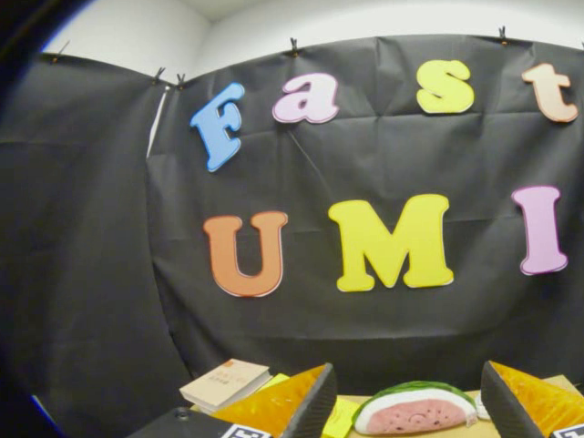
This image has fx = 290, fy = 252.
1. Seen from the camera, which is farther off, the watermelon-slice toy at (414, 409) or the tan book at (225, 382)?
The tan book.
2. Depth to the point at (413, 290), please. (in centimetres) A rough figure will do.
78 cm.
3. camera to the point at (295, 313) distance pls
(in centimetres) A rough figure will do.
91 cm.
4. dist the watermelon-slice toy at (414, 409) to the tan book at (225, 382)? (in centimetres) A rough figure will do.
54 cm.
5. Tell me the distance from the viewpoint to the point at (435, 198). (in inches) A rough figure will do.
31 in.
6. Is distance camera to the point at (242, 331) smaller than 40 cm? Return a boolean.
False
